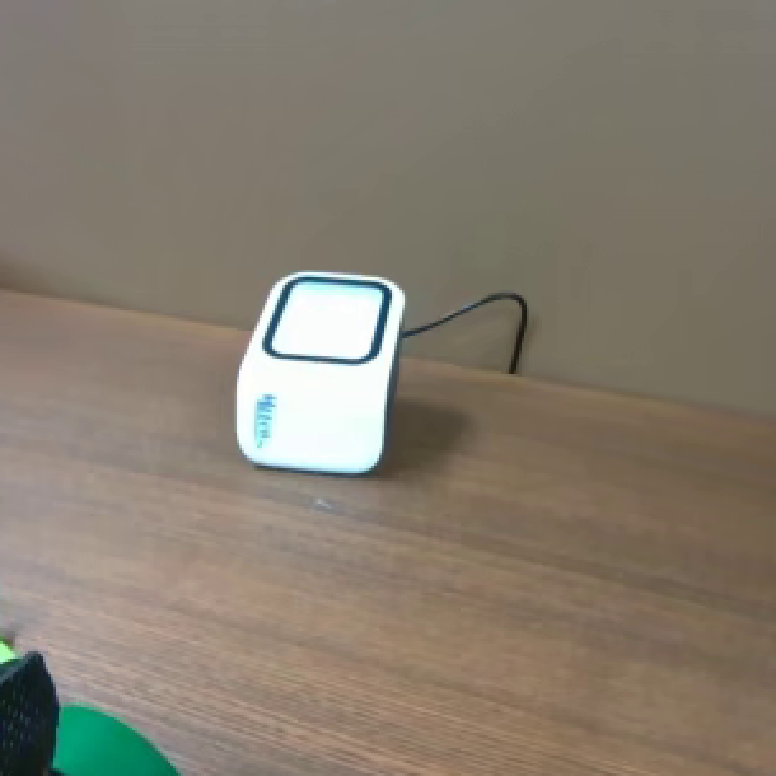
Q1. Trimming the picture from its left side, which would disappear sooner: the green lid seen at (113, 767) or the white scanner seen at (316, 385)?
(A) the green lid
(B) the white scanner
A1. A

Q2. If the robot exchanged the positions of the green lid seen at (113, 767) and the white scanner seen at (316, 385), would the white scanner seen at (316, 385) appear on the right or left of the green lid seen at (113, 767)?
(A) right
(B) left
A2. B

